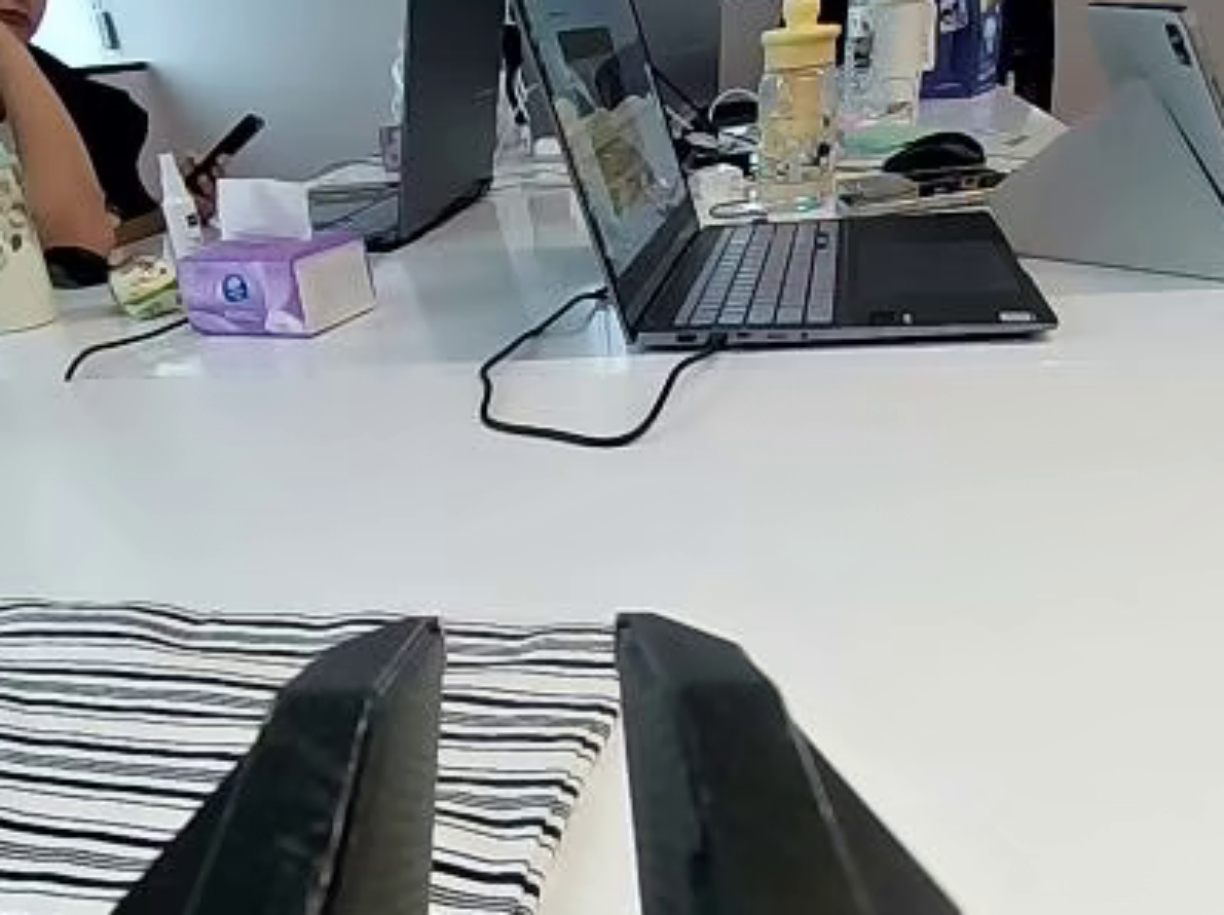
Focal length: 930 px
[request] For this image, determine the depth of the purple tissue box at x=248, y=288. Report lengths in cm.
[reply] ~72.1 cm
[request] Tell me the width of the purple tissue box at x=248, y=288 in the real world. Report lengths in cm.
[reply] ~6.7 cm
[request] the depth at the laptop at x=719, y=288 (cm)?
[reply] ~67.4 cm
